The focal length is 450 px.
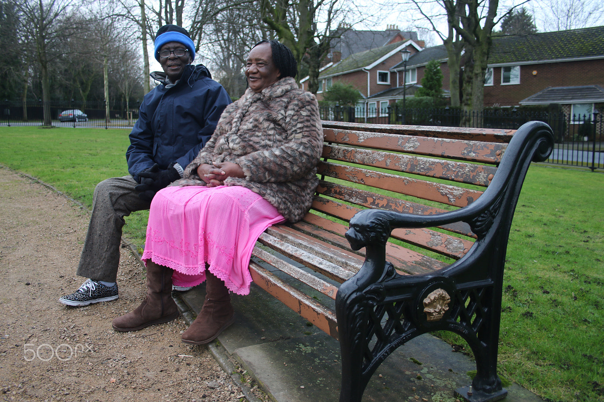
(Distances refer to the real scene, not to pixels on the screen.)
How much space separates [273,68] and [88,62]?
4185 cm

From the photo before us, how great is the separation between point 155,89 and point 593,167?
39.2ft

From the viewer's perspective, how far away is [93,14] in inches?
787

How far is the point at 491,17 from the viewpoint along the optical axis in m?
17.0

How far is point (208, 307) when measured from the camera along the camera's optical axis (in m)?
2.55

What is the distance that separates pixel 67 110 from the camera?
3669 cm

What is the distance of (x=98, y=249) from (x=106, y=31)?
53.9 ft

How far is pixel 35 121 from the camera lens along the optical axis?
34.5 m

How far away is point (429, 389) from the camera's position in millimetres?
2045

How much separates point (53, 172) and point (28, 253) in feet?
16.9

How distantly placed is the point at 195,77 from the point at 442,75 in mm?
31642

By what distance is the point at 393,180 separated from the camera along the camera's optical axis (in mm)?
2441

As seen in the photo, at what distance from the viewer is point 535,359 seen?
230 centimetres

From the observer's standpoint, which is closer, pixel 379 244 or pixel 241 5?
pixel 379 244

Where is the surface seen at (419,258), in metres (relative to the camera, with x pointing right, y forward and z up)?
(0.57, 2.15, -0.27)

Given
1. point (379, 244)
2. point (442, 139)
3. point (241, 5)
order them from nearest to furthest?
point (379, 244), point (442, 139), point (241, 5)

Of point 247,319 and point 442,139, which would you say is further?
point 247,319

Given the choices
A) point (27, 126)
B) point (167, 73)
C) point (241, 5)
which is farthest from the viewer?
point (27, 126)

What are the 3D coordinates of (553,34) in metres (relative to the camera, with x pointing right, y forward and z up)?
(17.78, 31.69, 11.78)

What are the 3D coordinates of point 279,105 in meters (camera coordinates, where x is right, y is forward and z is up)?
(-0.14, 2.82, 0.60)

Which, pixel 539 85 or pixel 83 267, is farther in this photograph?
pixel 539 85

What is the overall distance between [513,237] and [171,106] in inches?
144

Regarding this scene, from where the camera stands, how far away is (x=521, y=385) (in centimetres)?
208
